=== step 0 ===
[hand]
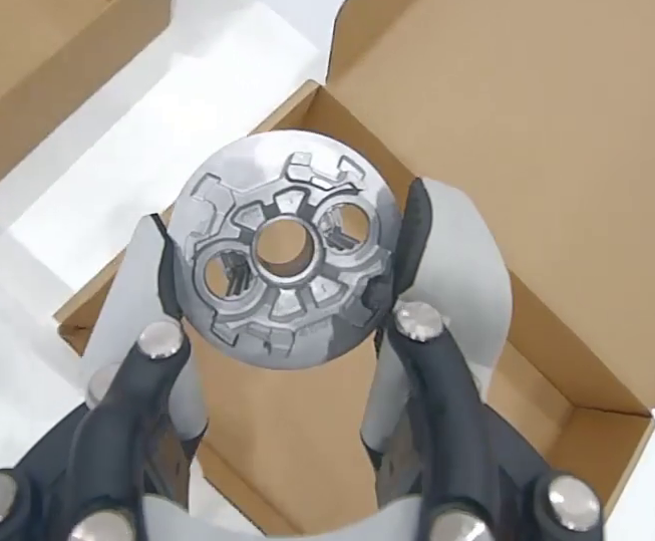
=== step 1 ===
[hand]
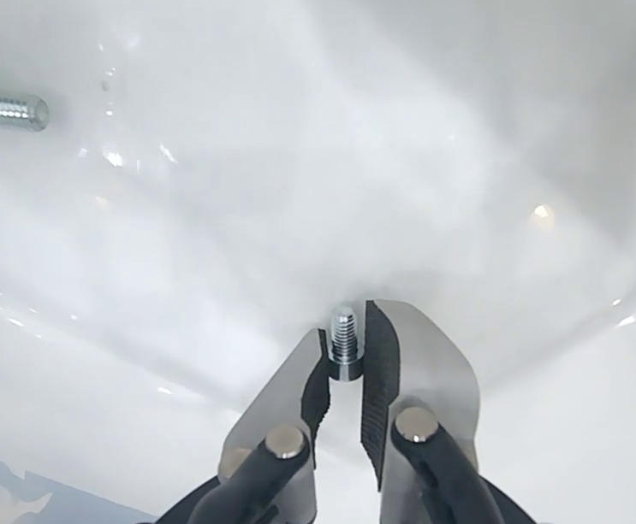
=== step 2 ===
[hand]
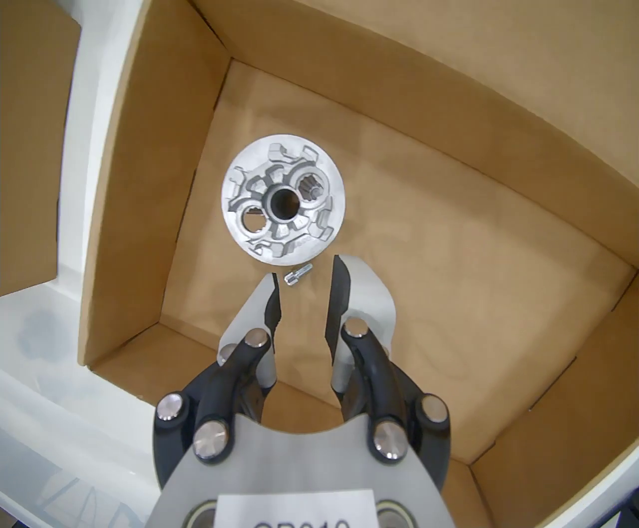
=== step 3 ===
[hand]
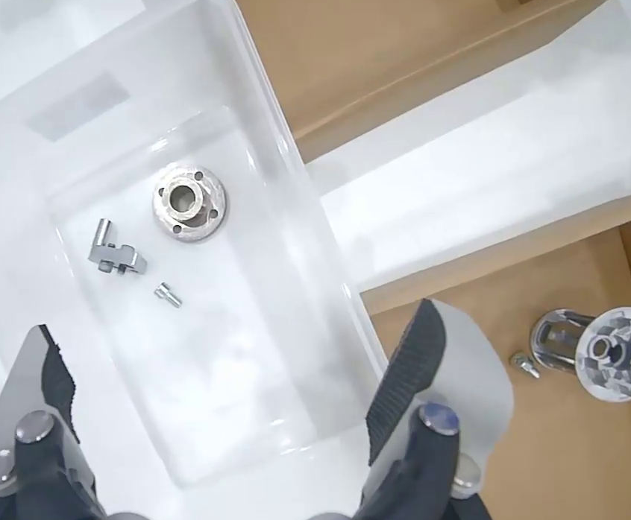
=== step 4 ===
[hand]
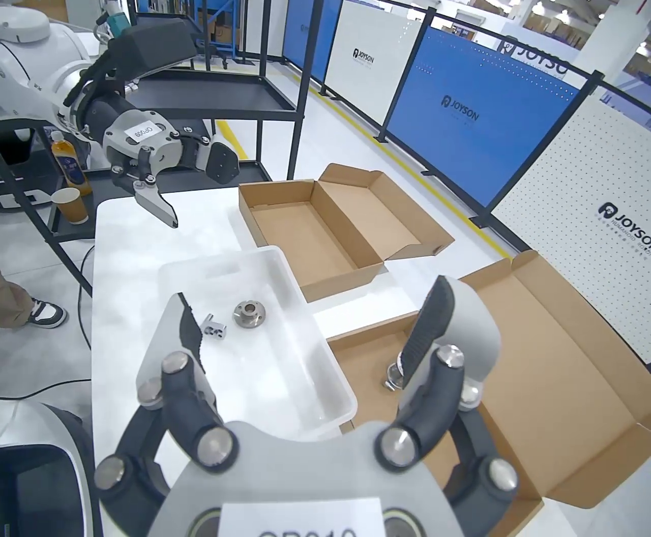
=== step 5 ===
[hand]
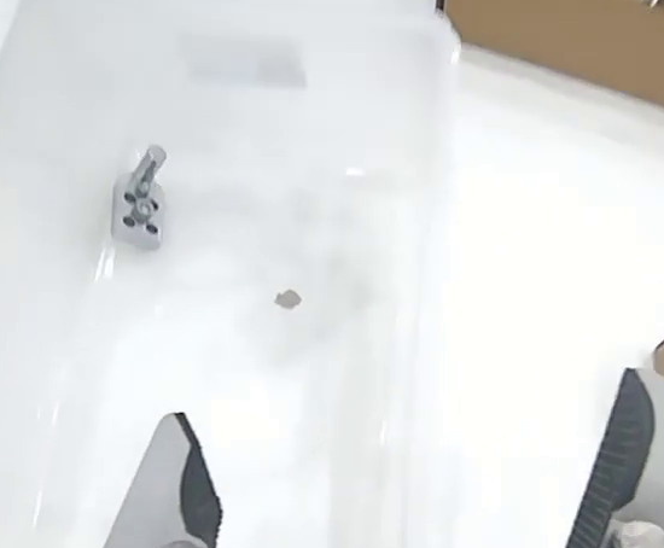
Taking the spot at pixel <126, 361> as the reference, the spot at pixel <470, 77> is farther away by 2.9 inches.
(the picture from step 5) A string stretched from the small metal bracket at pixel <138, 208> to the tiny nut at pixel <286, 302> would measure 3.9 inches.
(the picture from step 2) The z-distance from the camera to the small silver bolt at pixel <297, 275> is 6.7 inches.
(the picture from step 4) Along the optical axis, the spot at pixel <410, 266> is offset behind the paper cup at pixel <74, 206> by 27.5 inches.
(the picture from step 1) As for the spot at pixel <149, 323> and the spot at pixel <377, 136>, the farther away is the spot at pixel <149, 323>.
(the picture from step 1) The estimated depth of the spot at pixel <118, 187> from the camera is 4.6 inches.
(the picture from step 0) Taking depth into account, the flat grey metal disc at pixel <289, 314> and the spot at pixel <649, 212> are 11.3 inches apart.
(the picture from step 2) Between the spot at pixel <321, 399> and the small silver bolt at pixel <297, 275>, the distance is 4.3 inches.
